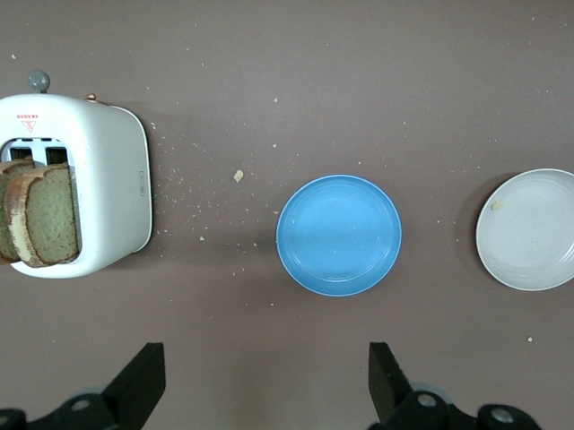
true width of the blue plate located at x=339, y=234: 0.200m
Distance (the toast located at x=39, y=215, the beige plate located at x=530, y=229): 0.678m
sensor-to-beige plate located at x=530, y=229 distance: 0.555m
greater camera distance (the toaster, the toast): The toaster
